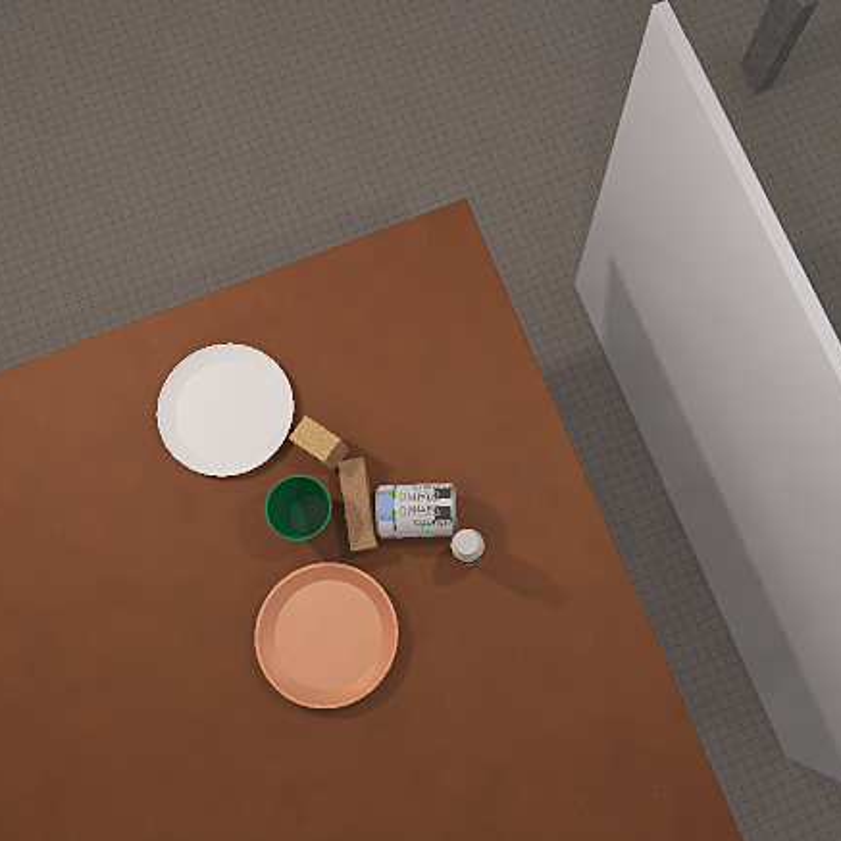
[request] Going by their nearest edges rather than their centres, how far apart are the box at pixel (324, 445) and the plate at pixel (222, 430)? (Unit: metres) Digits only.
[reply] 0.023
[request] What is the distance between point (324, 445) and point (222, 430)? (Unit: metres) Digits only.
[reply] 0.185
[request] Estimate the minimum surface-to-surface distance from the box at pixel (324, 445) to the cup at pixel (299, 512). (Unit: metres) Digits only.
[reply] 0.026
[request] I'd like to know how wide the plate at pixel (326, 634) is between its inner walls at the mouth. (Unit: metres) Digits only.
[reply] 0.191
